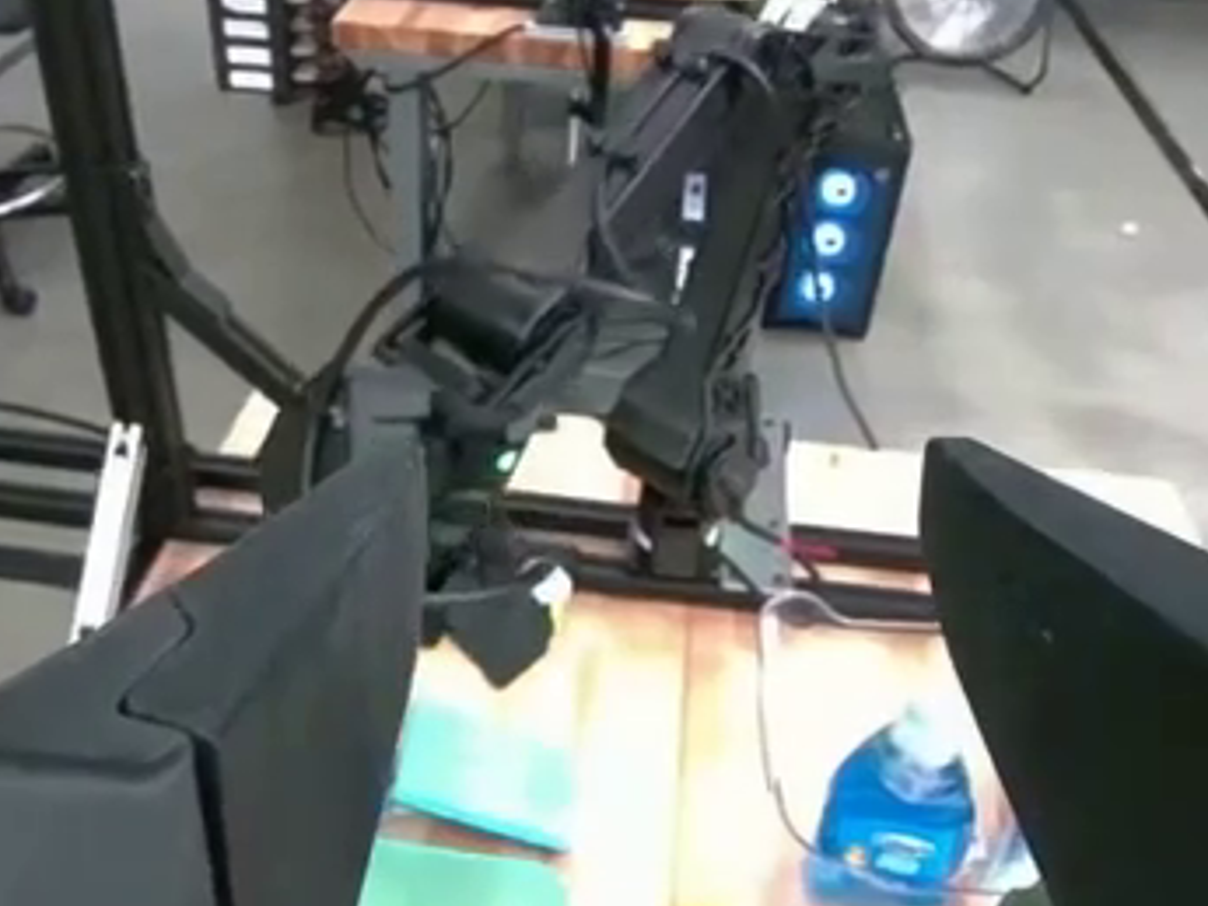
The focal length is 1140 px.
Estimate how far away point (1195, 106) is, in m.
3.795
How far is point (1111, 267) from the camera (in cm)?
288.1
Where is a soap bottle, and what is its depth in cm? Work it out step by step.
Position in the image: (898, 837)
Edges: (828, 791), (976, 833)
Size in the image = √((976 - 828)² + (833 - 791)²) = 154 px
True size ≈ 7.3 cm
Depth = focal length × true size / size in the image = 1140 × 7.3 / 154 = 54.0 cm
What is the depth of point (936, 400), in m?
2.368
